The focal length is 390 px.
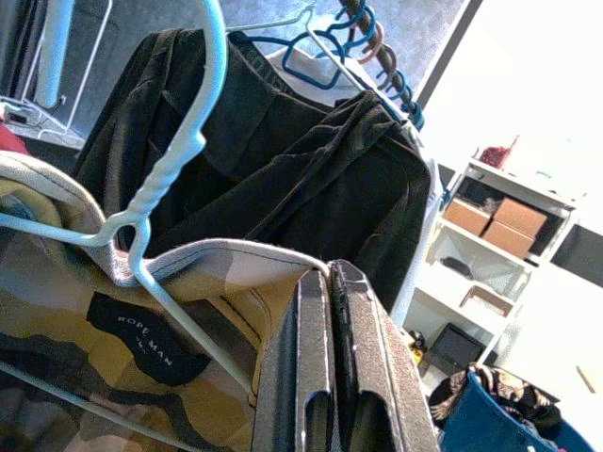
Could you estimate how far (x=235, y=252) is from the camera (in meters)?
0.118

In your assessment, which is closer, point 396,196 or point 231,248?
point 231,248

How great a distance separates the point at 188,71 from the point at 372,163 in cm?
24.2

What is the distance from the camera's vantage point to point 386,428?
0.207 feet

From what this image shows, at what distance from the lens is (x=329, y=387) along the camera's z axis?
6.6 cm

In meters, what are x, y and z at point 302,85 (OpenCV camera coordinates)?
(-0.006, -0.167, 0.450)

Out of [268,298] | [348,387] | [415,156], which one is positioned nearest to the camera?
[348,387]

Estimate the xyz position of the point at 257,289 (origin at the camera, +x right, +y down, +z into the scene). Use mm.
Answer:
(-15, 19, 118)

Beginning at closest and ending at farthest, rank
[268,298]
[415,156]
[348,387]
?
[348,387] → [268,298] → [415,156]

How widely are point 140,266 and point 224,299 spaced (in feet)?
0.097

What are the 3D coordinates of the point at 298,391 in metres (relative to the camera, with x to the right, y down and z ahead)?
(-0.002, 0.027, 0.065)

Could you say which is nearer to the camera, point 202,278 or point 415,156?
point 202,278

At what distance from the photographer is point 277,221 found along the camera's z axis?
14.60 inches

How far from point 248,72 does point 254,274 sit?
354mm

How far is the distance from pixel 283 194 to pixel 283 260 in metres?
0.279

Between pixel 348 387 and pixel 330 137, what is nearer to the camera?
pixel 348 387

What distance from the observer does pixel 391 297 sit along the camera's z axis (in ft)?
1.258

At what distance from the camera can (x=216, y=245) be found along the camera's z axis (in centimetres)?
12.0

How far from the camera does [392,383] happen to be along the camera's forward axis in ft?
0.219

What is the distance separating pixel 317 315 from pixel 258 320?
0.161 ft

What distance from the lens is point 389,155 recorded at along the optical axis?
1.250 ft

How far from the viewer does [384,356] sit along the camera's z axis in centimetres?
7.1

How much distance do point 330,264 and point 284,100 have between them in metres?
0.337
